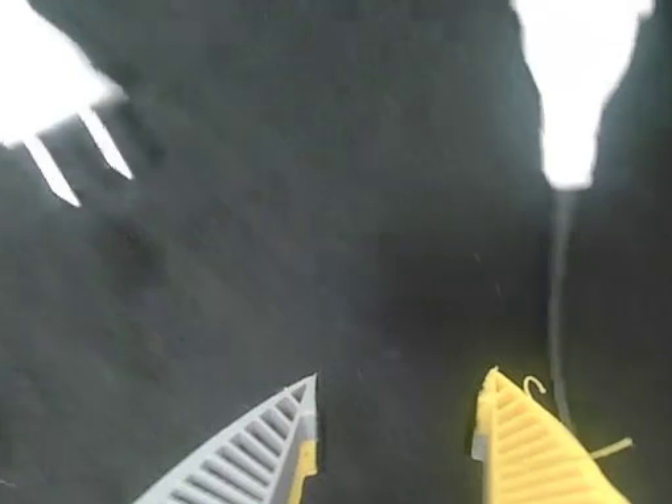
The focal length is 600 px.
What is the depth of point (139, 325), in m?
0.132
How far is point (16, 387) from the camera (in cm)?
13.7
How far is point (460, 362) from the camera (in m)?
0.138
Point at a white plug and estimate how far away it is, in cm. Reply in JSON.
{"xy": [37, 79], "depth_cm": 11.2}
